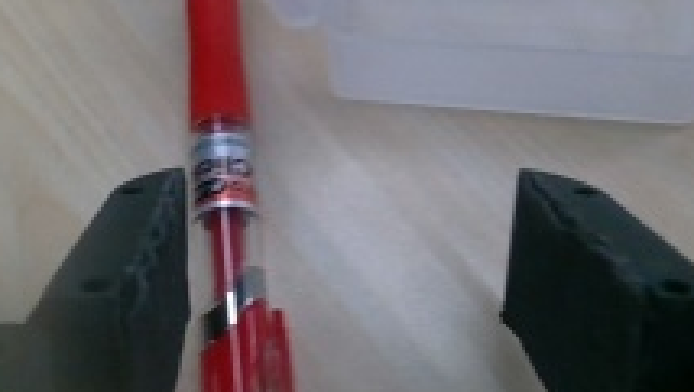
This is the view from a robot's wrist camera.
Query: Work out how far the pen seen at (228, 196) is from the camera's viewpoint.
A: 7 centimetres B: 13 centimetres C: 4 centimetres
Result: B
Query: Is pixel (115, 34) less than 7 centimetres out from the lens?
A: Yes B: No
Result: B
Query: If I'm looking through this camera, how far away is pixel (627, 189)?
A: 20 centimetres B: 13 centimetres
Result: B
Query: How far is pixel (312, 121) from me, looking through this camera?
A: 7 centimetres B: 14 centimetres C: 31 centimetres D: 67 centimetres
Result: B
Query: Camera-to-pixel (371, 170) range?
A: 9 centimetres B: 14 centimetres C: 5 centimetres
Result: B
